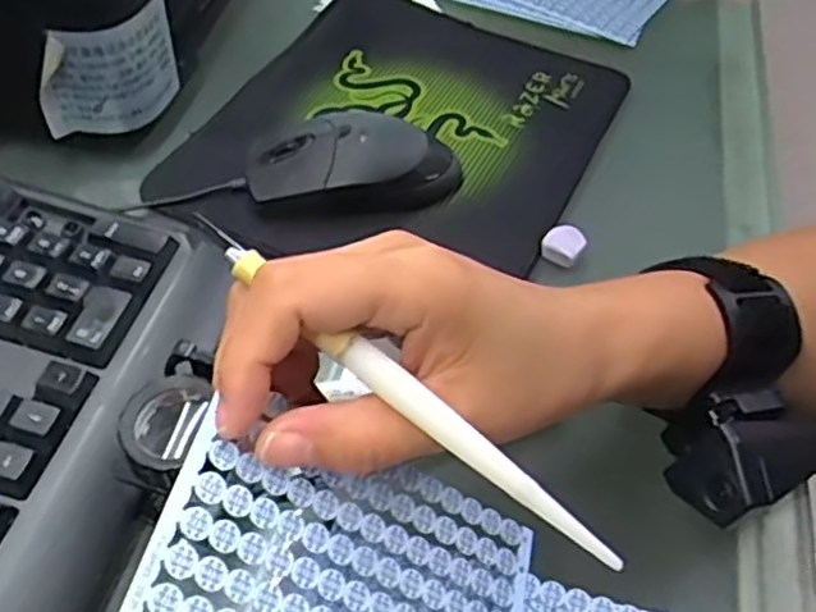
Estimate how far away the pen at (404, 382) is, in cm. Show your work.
Edge pixels: (196, 217), (624, 562)
Physical size across the view ≈ 15.3 cm
Size in pixels = √((624 − 196)² + (562 − 217)²) = 550 px
Focal length ≈ 800 px
Distance from the camera = focal length × physical size ÷ size in pixels = 800 × 15.3 ÷ 550 = 22.3 cm
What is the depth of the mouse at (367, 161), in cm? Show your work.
Edge pixels: (245, 167), (459, 162)
Physical size across the view ≈ 11.3 cm
Size in pixels = √((459 − 245)² + (167 − 162)²) = 214 px
Distance from the camera = focal length × physical size ÷ size in pixels = 800 × 11.3 ÷ 214 = 42.2 cm
